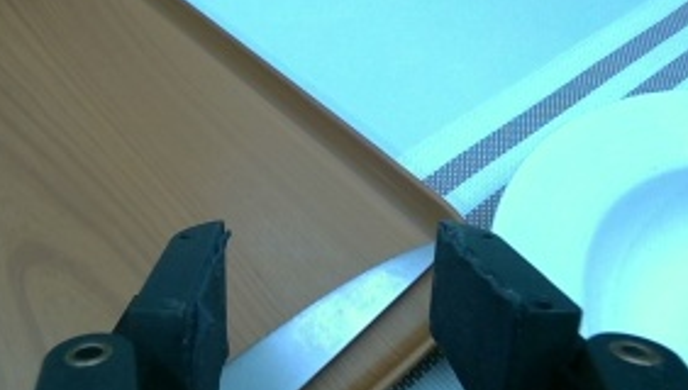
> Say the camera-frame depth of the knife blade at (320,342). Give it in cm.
15.7
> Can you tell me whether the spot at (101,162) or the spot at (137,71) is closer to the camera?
spot at (101,162)
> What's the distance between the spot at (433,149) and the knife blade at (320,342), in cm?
10.6
